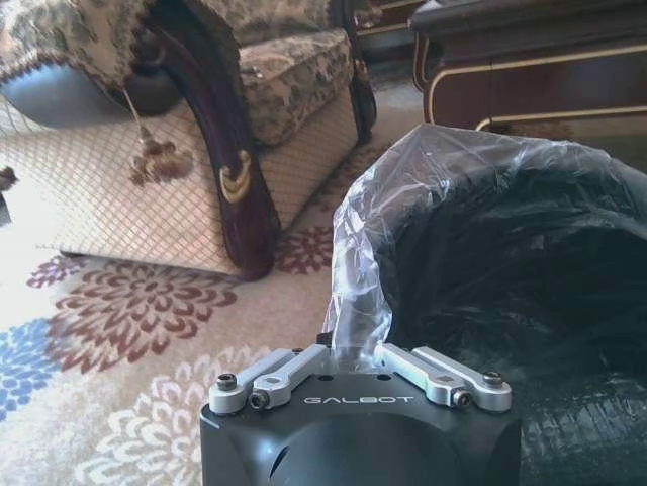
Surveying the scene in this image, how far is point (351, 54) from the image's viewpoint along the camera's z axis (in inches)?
48.99

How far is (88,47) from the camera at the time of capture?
58.2cm

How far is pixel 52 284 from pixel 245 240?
2.537 ft

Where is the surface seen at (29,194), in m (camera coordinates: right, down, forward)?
(-0.885, -0.160, 1.177)

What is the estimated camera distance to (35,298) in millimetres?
1218

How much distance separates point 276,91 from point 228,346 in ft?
1.966

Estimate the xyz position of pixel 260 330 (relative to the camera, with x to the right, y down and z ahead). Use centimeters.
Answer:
(-14.7, 18.2, 88.7)

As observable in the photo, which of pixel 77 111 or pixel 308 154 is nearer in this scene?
pixel 77 111

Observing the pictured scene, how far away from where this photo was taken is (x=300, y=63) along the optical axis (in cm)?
101.3

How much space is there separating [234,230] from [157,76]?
0.353m

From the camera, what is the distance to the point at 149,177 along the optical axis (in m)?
0.669

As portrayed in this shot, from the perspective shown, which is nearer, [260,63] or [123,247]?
[260,63]

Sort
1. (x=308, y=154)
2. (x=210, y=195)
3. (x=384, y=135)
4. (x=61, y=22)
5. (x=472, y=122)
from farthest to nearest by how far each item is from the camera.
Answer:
1. (x=384, y=135)
2. (x=308, y=154)
3. (x=210, y=195)
4. (x=472, y=122)
5. (x=61, y=22)

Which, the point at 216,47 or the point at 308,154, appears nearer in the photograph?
the point at 216,47

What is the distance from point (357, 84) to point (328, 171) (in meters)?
0.384

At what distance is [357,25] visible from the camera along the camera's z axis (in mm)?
1492

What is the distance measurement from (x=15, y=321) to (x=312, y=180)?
3.149 feet

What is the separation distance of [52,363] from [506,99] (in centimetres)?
114.8

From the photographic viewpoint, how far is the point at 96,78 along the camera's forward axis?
0.598 m

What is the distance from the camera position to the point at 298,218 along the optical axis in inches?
49.15

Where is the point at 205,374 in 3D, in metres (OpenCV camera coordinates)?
(-0.248, 0.258, 0.817)

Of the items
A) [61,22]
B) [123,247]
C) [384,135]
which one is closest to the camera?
[61,22]

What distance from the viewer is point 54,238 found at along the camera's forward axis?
4.045 ft
